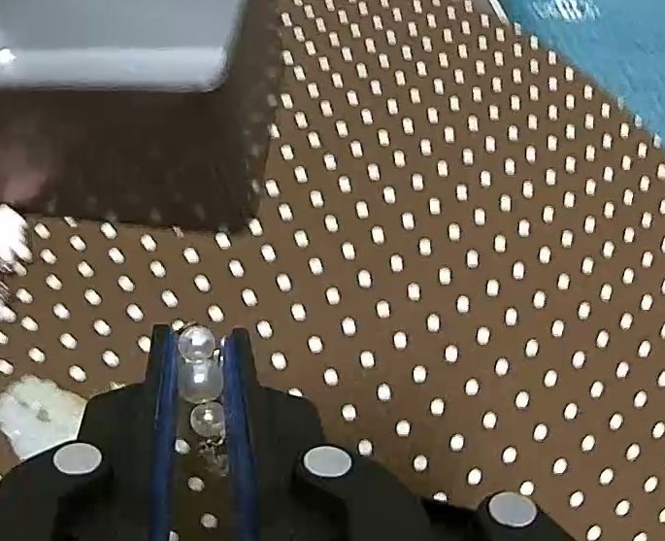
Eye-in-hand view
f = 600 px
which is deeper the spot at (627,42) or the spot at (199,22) The spot at (627,42)
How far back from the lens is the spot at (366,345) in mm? 181mm
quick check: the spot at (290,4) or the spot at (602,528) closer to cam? The spot at (602,528)
